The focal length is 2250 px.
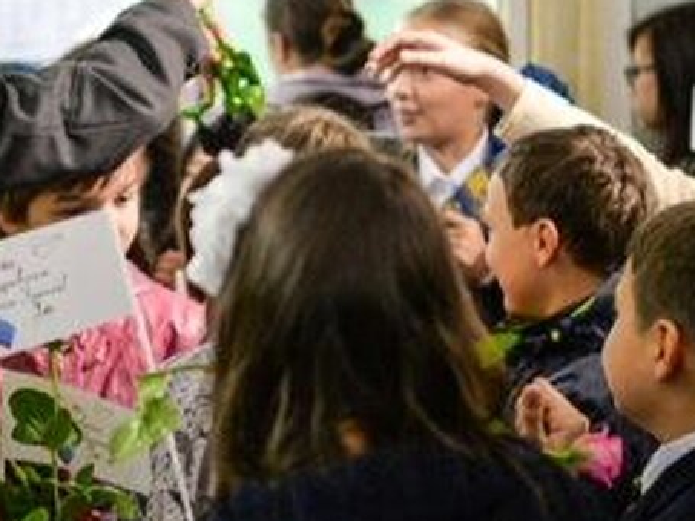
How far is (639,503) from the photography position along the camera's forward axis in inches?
106

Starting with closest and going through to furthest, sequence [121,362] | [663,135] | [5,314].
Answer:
[5,314], [121,362], [663,135]

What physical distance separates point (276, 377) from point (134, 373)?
4.17ft

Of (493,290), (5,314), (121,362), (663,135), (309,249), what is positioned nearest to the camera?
(309,249)

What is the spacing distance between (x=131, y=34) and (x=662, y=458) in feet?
2.65

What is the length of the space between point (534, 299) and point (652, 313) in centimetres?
60

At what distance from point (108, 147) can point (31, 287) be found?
1.03 ft

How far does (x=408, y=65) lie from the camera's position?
3.45 meters

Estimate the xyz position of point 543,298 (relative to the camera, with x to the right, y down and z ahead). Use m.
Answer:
(0.28, 0.05, 3.24)

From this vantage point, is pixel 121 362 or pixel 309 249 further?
pixel 121 362

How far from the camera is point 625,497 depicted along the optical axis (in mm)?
3001

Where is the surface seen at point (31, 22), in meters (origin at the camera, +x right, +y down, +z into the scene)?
(-0.94, -0.71, 6.65)

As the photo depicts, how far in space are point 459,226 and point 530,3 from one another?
10.1 feet

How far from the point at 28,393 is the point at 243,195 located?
743 mm

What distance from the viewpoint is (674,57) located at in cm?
565

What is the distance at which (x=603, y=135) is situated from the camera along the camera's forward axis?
3382 millimetres

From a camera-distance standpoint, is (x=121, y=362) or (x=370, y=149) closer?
(x=370, y=149)

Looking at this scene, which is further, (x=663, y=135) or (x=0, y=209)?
(x=663, y=135)

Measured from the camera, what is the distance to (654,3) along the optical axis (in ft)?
22.3

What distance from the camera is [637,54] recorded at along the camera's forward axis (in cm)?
583

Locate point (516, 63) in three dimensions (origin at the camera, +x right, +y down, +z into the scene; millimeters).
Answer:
(499, -584, 6693)

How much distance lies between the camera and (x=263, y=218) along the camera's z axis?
193cm

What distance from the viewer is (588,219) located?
321 centimetres
